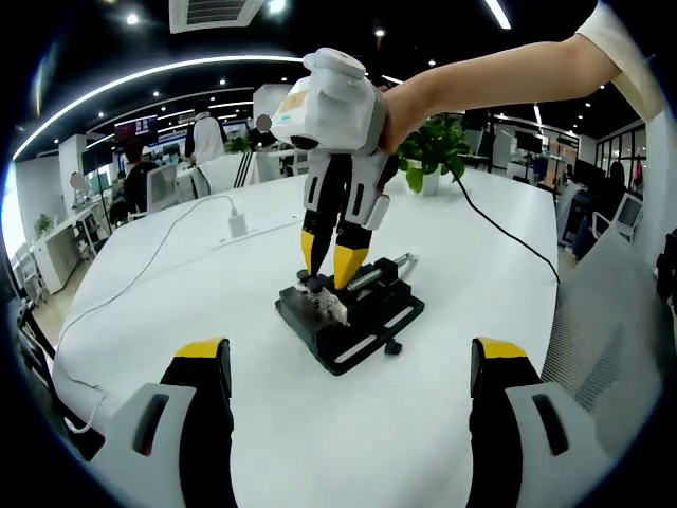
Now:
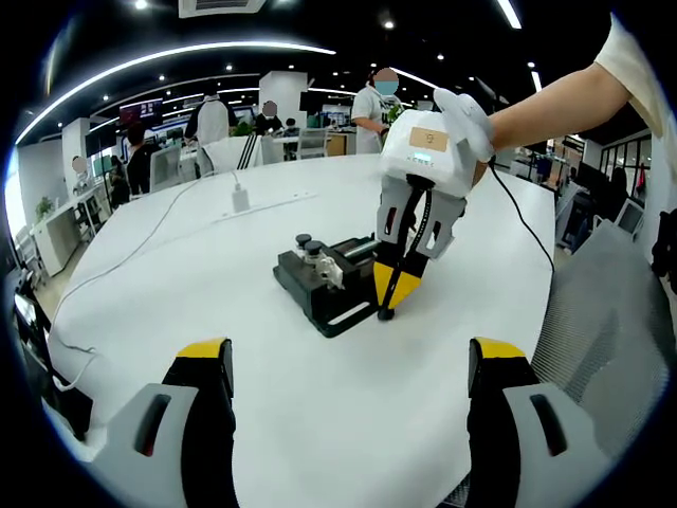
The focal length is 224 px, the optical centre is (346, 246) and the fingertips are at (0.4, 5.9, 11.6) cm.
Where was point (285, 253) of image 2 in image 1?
[286, 290]
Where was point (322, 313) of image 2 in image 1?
[328, 353]
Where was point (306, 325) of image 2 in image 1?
[312, 363]
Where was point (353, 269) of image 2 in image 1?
[358, 303]
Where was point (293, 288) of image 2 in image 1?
[297, 325]
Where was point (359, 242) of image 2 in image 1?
[362, 272]
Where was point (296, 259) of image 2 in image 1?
[299, 297]
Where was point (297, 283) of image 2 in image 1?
[302, 323]
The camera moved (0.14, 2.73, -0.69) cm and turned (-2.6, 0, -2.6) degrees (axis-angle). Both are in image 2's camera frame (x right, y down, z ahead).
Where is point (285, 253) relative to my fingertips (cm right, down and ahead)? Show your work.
Same point in image 1: (286, 290)
Lens distortion: small
Corrected for the turn = (286, 290) rotated by (2.6, 0, 2.6) degrees = (285, 277)
Shift in y = 277 - 253 = 24 px
Pixels from centre = 277 - 246 = 31 px
Depth = (focal length * move down - pixels from centre * move ahead) / shift = (224 * 2.73 - 31 * (-0.69)) / 24 = (611.52 - (-21.39)) / 24 = 632.91 / 24 = 26.4 cm
Right of the camera ~ -7.4 cm
Down from the camera ~ 0.8 cm
Offset = (right, down, depth) - fingertips = (-7.4, 0.8, 26.4) - (0.4, 5.9, 11.6) = (-7.8, -5.1, 14.8) cm
Between the fingers? no
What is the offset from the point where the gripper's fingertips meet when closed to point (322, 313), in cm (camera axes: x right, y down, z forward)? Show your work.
Same point in image 1: (328, 353)
Lens distortion: too large to triangulate
Estimated depth ~ 22.4 cm
Right of the camera ~ -2.5 cm
Down from the camera ~ 6.9 cm
Offset = (right, down, depth) - fingertips = (-2.5, 6.9, 22.4) - (0.4, 5.9, 11.6) = (-2.9, 1.0, 10.8) cm
Between the fingers? no
